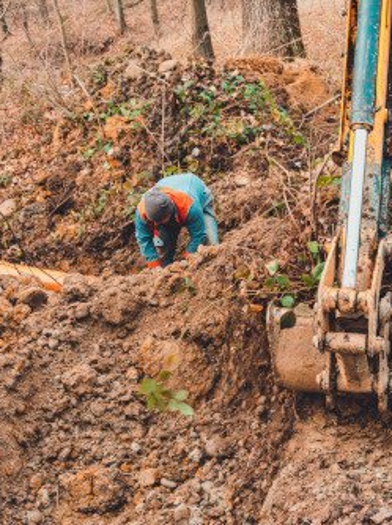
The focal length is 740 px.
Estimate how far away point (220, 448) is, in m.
3.72
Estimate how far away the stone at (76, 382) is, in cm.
388.0
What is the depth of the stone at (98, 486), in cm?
347.1
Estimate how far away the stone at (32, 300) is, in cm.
431.2
